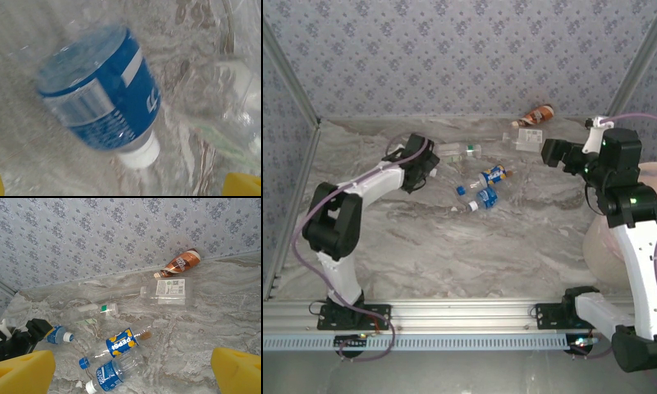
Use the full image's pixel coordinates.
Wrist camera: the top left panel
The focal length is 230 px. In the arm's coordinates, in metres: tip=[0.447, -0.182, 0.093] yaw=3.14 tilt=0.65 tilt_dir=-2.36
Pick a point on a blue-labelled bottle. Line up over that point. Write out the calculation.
Blue-labelled bottle: at (100, 99)
Spot straight below the gripper: (62, 150)
Gap right in the picture ≈ -0.001 m
Gap up in the picture ≈ 0.035 m
Picture right, in the arm's axes = (cos(yaw), sin(yaw)) = (cos(3.14), sin(3.14)) = (-1.000, 0.002)
Picture up, in the arm's axes = (-sin(yaw), cos(yaw)) = (-0.002, -1.000)
Move = gap right × picture right + gap up × picture up = -0.001 × (-1.000, 0.002) + 0.035 × (-0.002, -1.000) = (0.001, -0.035) m
Target = tip + move = (0.447, -0.182) + (0.001, -0.035) = (0.448, -0.217) m
Length of the move = √(0.001² + (-0.035)²) = 0.035 m
Lined up already (within 0.02 m)? 0.035 ≥ 0.02, so no
